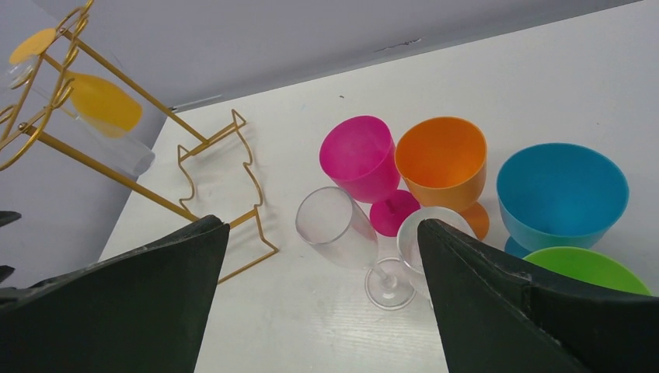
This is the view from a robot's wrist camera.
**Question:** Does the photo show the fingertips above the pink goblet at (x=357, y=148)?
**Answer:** No.

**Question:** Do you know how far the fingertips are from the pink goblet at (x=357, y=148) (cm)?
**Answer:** I estimate 27.2 centimetres.

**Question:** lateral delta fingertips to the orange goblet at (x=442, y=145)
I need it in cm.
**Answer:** It's 12.6 centimetres right.

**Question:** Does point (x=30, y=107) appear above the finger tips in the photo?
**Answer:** Yes.

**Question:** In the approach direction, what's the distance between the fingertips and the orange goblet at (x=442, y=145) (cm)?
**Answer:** Looks like 18.2 centimetres.

